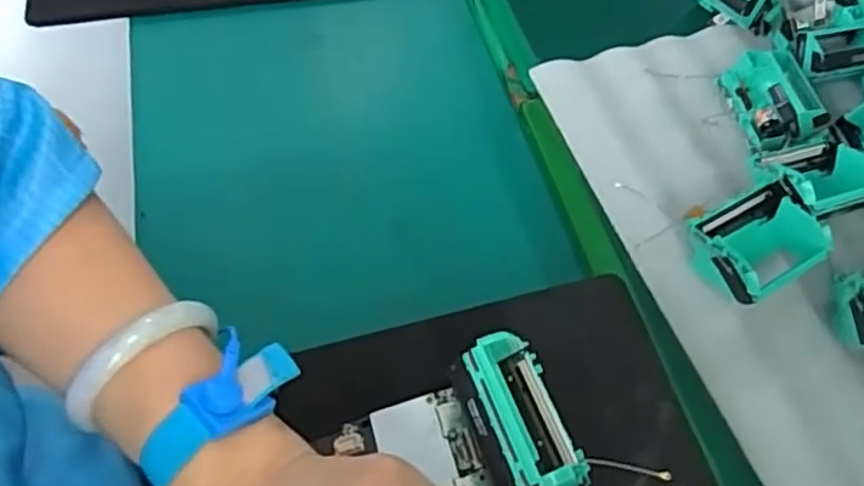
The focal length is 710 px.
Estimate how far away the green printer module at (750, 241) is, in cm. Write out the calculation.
Edge pixels: (700, 276), (809, 209)
Physical size ≈ 8.1 cm
Apparent size = √((809 − 700)² + (276 − 209)²) = 128 px
Depth = focal length × physical size / apparent size = 710 × 8.1 / 128 = 44.9 cm
